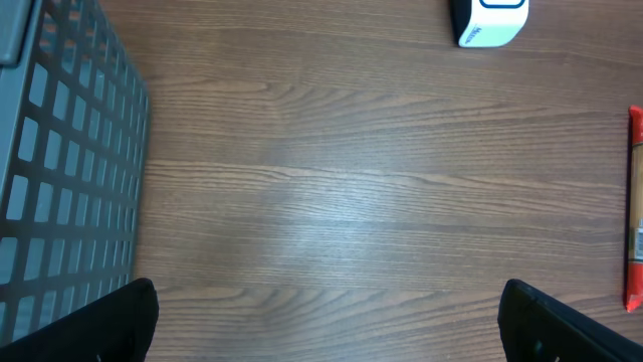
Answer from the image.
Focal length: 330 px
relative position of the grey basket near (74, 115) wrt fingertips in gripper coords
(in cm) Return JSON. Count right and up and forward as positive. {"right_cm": -19.0, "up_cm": 0.9, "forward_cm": 17.3}
